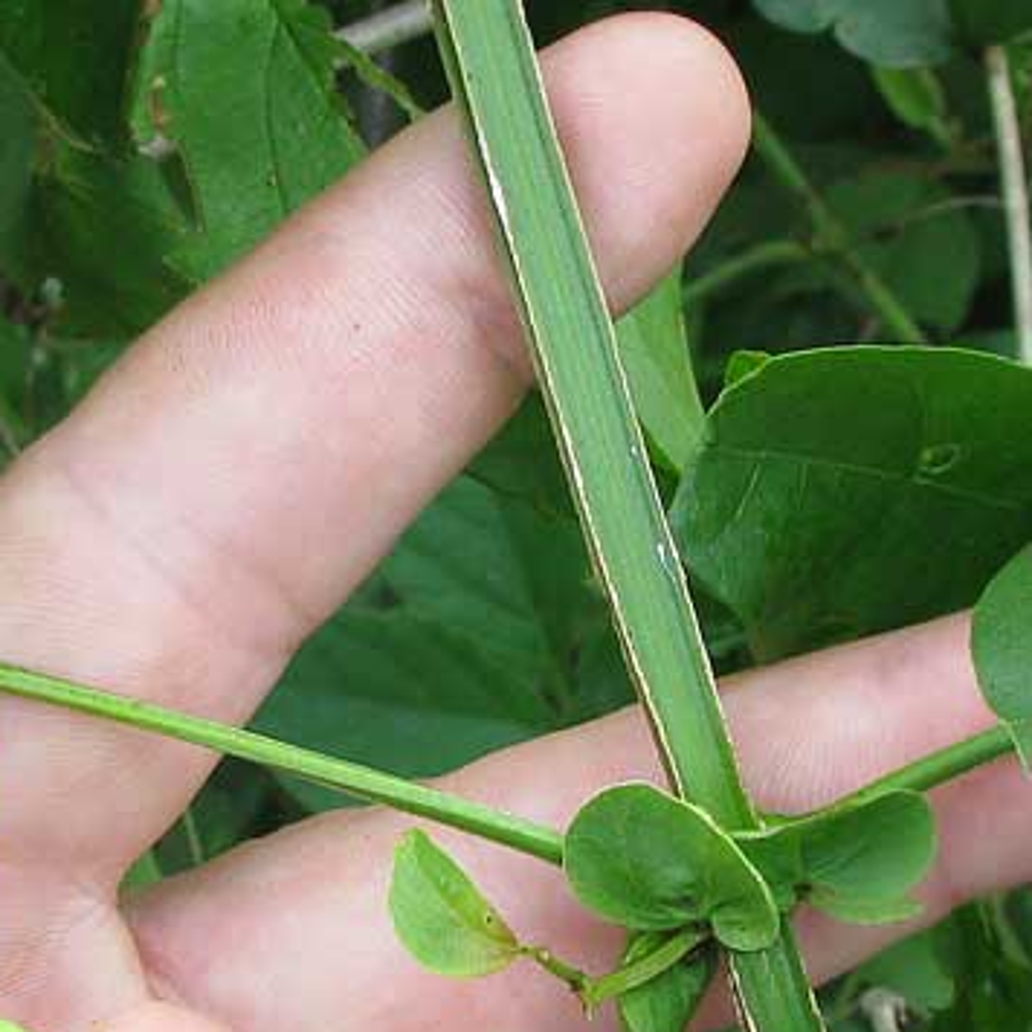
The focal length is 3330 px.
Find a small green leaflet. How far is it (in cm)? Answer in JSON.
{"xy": [665, 868], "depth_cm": 26.9}
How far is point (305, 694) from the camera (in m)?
0.362
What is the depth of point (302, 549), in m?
0.314
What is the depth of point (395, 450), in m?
0.309
